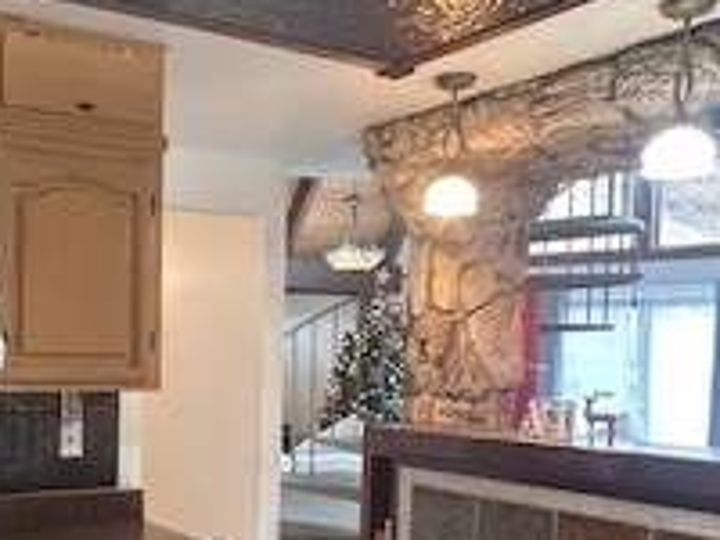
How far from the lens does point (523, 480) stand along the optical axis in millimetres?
3274

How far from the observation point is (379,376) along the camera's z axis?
821cm

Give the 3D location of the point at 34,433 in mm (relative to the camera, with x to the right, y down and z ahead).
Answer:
(-1106, 552, 3011)

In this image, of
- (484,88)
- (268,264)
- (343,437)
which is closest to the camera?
(484,88)

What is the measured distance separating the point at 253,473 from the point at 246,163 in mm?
1544

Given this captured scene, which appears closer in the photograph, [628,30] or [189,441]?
[628,30]

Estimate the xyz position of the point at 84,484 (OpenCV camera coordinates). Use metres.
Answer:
(-0.96, 0.75, 3.12)

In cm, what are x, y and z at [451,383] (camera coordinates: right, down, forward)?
(37, 51, 423)

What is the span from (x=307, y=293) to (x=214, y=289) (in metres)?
4.85

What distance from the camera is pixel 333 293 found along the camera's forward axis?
953 cm

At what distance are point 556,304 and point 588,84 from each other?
5.26 m

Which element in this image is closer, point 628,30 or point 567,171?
point 628,30

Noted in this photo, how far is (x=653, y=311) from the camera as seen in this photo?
30.5 ft

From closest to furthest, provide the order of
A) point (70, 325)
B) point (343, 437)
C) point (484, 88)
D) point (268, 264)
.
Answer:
point (70, 325) → point (484, 88) → point (268, 264) → point (343, 437)

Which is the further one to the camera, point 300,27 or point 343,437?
point 343,437

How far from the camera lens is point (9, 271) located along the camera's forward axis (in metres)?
2.67

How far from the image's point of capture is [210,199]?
15.1 ft

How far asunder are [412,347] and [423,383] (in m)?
0.19

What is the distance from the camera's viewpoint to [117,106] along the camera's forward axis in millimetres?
2956

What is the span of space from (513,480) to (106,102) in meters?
1.84

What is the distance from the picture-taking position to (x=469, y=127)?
3958 mm

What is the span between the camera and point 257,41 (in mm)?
2999

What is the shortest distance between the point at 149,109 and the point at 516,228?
1.81m
